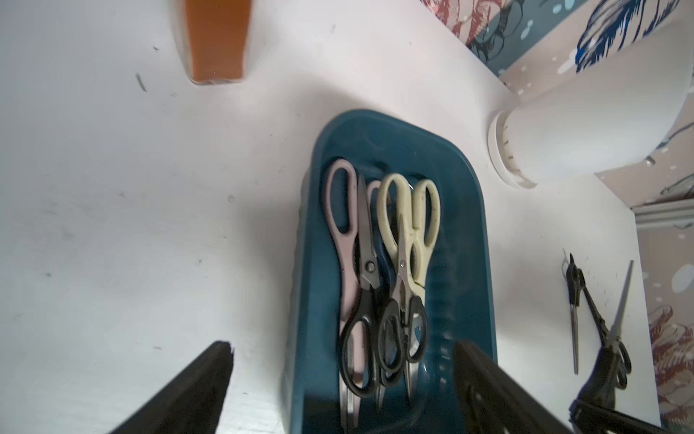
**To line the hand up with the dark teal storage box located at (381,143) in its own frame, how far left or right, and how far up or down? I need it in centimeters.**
right: 3.4 centimeters / up: 4.2 centimeters

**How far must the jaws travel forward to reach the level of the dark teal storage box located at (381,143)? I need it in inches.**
6.0 inches

